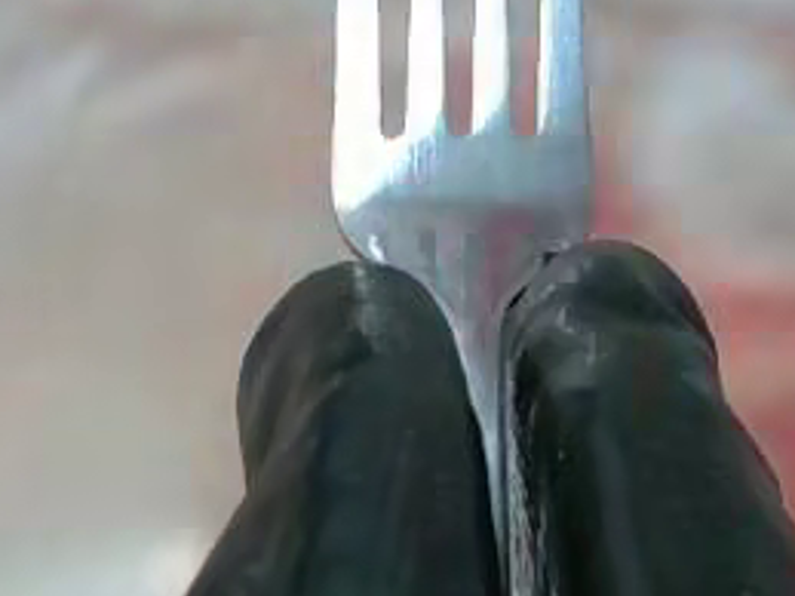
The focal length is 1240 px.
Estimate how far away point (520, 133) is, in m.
0.112
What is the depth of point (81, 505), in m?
0.194
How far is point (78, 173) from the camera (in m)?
0.253
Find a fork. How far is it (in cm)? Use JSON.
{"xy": [468, 210], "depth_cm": 10.9}
